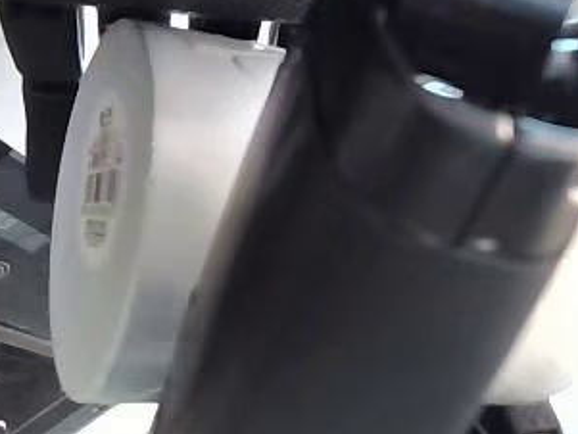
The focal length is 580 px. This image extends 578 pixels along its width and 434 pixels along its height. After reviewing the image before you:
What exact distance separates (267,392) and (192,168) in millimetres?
30

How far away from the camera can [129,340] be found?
80 mm

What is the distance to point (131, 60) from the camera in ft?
0.28

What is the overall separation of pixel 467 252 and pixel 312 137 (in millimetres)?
17

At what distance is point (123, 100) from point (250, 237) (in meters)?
0.04

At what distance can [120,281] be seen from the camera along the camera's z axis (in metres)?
0.08

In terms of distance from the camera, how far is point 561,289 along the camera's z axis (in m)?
0.10

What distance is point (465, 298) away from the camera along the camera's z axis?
5.5 cm

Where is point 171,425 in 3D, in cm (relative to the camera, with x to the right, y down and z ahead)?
(-1.5, 2.5, 7.4)

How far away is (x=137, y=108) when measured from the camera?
81 mm

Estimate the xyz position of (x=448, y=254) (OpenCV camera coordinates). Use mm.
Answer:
(14, 3, 53)

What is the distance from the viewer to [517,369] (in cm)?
10.2

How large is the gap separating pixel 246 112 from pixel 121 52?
2.5 cm

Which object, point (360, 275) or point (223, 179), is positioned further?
point (223, 179)

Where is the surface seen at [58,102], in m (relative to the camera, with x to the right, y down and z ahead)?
(-0.055, -0.027, 0.132)

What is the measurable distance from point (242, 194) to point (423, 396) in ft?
0.09

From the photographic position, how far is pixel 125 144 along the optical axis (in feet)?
0.27

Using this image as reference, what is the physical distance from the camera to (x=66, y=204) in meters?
0.11

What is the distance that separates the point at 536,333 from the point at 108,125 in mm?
78
